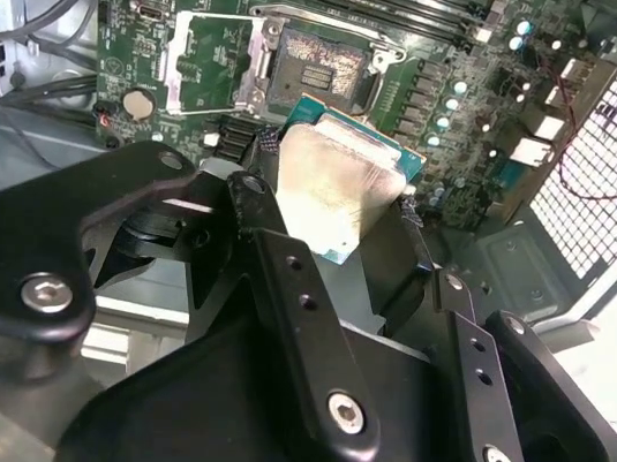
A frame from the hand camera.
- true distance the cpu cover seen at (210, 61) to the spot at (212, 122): 4.0cm.
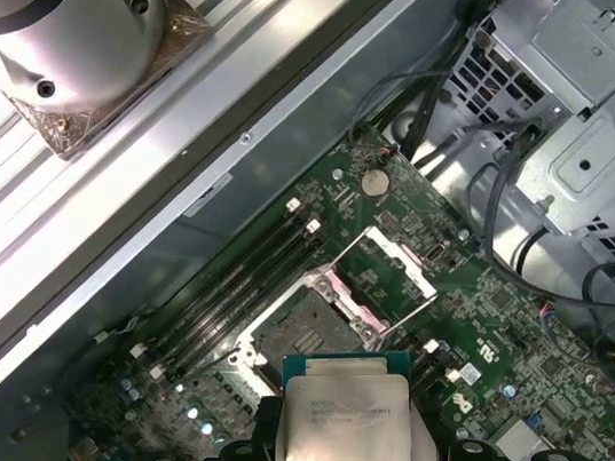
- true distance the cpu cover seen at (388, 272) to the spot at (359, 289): 2.5cm.
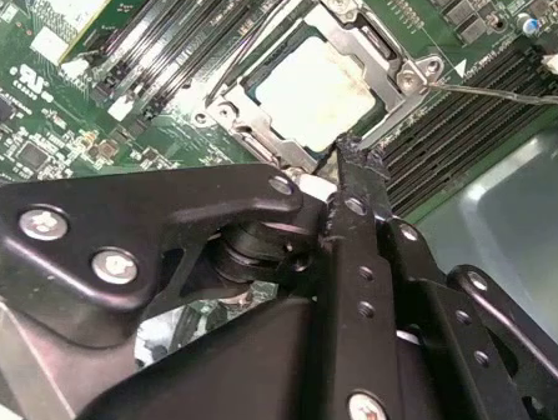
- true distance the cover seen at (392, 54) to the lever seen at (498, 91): 5.4cm.
